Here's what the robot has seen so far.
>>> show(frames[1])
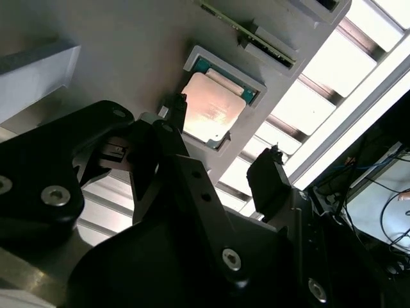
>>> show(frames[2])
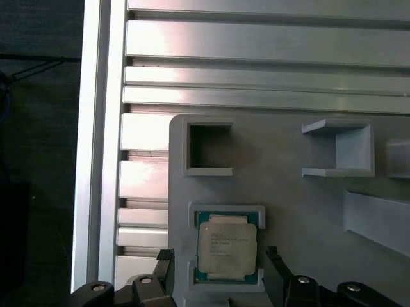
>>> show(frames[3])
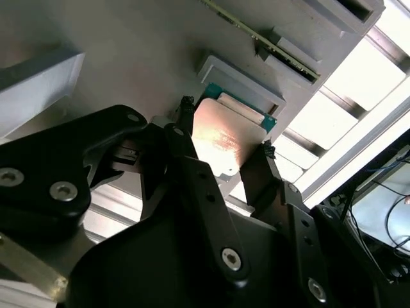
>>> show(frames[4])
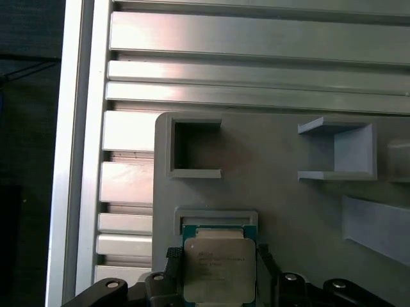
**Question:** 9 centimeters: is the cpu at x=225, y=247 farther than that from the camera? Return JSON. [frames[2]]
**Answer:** {"value": true}

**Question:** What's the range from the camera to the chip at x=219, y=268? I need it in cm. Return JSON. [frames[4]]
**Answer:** {"value_cm": 14.8}

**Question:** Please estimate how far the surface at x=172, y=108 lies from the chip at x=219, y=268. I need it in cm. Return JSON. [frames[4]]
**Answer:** {"value_cm": 12.1}

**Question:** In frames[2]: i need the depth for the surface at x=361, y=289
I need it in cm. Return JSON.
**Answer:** {"value_cm": 10.2}

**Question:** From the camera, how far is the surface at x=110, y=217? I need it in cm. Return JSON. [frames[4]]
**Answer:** {"value_cm": 19.6}

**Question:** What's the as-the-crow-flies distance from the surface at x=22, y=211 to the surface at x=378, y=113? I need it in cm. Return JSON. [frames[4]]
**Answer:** {"value_cm": 124.8}

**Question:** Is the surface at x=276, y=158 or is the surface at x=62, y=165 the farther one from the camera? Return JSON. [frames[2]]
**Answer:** {"value": "surface at x=62, y=165"}

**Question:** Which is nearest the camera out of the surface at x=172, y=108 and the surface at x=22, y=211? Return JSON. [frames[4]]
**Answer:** {"value": "surface at x=172, y=108"}

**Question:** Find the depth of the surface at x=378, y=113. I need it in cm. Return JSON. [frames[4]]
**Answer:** {"value_cm": 19.8}

